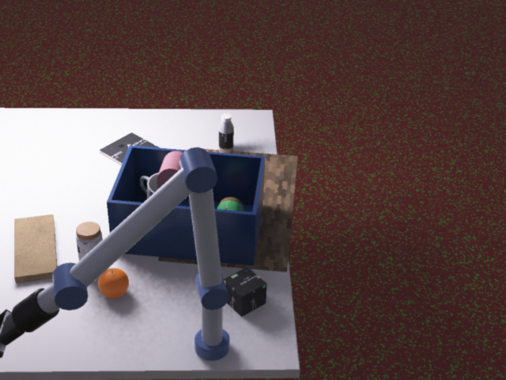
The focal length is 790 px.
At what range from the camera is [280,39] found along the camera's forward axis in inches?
187.32

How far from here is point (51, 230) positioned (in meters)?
2.137

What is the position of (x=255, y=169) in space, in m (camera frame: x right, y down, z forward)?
(0.008, -0.058, 2.203)

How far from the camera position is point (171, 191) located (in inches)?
59.40

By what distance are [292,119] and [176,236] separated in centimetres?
209.3

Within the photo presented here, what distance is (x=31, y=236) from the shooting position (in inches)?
83.33

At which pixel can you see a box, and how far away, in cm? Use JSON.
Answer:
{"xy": [34, 248], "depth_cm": 207.9}

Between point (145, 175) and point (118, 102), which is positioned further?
point (118, 102)

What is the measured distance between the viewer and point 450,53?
15.358 ft

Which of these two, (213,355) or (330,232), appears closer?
(213,355)

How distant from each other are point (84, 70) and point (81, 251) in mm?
2591

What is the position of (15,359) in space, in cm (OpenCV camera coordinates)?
(-54.1, 38.5, 180.8)

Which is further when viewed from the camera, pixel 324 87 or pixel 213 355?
pixel 324 87

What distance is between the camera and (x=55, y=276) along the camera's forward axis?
1.514 m

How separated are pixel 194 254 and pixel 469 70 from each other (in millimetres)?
2936

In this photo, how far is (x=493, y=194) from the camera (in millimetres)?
3583

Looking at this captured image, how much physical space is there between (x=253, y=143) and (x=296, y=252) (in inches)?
32.05

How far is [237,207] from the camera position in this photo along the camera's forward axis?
216.0cm
